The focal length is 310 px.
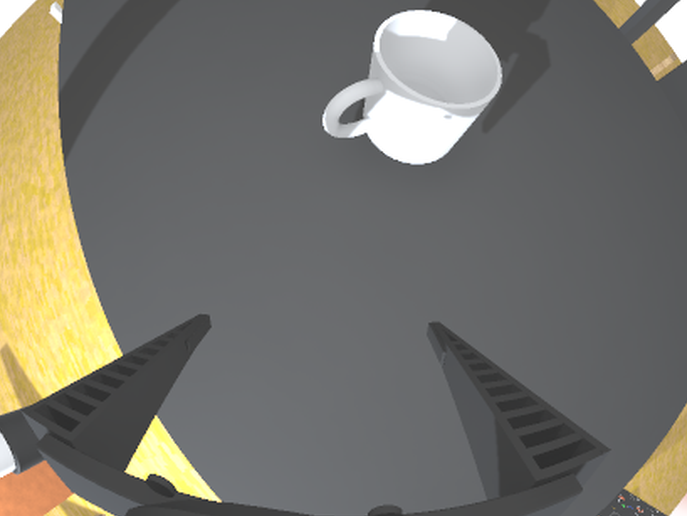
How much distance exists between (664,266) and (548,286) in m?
0.217

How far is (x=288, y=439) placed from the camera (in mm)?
209

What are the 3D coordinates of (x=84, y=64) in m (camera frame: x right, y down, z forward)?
(-0.327, -0.236, 0.229)

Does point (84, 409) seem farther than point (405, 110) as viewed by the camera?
No

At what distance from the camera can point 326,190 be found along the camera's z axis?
8.76 inches

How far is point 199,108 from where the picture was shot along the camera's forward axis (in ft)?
0.740

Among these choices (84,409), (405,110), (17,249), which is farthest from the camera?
(17,249)

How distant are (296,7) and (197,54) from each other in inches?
4.42

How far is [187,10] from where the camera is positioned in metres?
0.235

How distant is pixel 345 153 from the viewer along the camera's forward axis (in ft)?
0.737

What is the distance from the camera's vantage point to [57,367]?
108.3 centimetres

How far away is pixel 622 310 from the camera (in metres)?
0.221

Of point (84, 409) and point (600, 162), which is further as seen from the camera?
point (600, 162)

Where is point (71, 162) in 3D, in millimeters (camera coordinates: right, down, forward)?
(-287, -95, 220)

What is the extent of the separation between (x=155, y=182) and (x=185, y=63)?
0.128 metres

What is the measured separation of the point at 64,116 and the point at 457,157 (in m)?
0.429

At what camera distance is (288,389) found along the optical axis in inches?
8.34
